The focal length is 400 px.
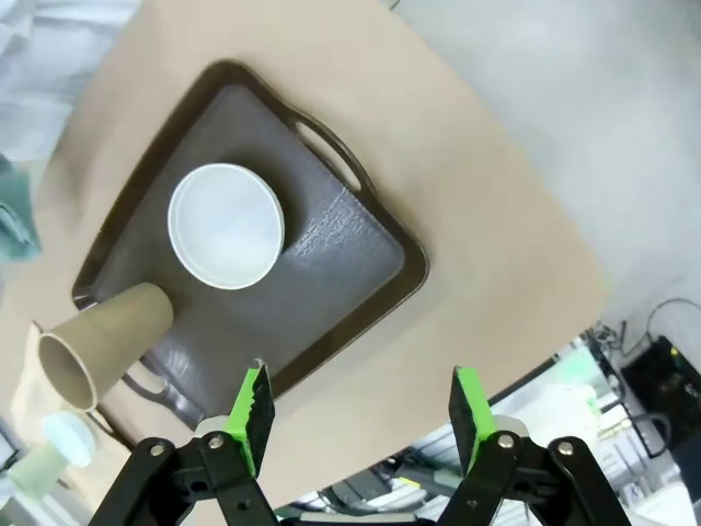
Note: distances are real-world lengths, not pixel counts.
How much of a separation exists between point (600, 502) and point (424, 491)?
718mm

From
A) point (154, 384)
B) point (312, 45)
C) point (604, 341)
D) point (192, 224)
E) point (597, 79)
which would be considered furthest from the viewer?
point (604, 341)

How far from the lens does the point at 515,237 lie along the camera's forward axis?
355 millimetres

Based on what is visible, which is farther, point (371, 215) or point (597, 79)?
point (597, 79)

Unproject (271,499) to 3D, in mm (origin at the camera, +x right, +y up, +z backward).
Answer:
(-126, -359, -549)

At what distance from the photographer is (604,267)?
120.6 centimetres

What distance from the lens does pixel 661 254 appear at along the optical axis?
114.5 cm

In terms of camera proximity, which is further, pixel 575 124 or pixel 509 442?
pixel 575 124

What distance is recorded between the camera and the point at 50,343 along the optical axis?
1.039ft

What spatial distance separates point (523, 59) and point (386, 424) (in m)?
1.144

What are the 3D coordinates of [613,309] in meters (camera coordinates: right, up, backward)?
(0.968, -0.142, -1.243)

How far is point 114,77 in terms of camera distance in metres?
0.363

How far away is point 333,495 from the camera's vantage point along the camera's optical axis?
27.75 inches

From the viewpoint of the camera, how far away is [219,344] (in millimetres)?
449

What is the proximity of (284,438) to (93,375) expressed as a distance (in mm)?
275

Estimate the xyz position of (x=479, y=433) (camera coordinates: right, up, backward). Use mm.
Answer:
(37, -47, -104)

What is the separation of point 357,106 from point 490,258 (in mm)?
188

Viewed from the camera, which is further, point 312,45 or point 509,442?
point 312,45

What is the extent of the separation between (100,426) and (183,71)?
1.819 feet

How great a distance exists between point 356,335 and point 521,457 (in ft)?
0.963

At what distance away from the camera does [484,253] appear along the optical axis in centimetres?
36.6

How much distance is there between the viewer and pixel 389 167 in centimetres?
35.4

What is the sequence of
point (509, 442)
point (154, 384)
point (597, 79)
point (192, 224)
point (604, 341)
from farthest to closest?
1. point (604, 341)
2. point (597, 79)
3. point (154, 384)
4. point (192, 224)
5. point (509, 442)
